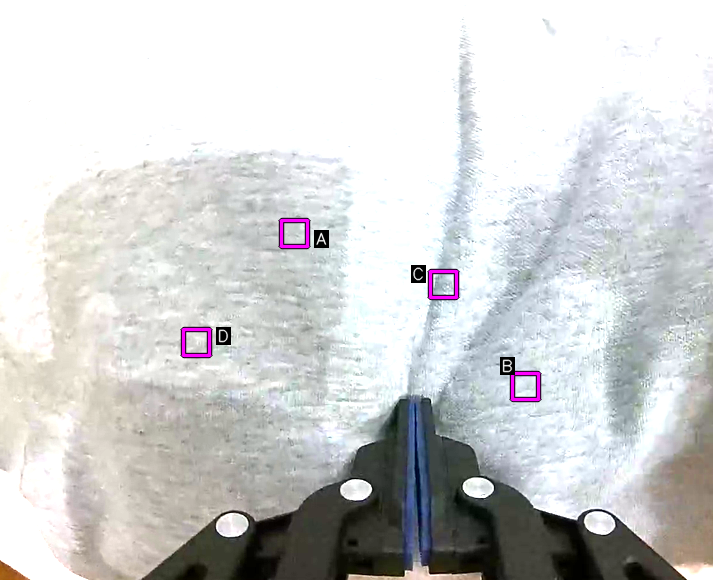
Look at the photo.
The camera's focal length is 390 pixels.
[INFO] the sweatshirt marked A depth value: 11.4 centimetres
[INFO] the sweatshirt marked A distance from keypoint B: 8.3 centimetres
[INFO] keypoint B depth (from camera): 10.6 centimetres
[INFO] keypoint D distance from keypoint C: 7.7 centimetres
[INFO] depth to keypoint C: 11.5 centimetres
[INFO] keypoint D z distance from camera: 11.2 centimetres
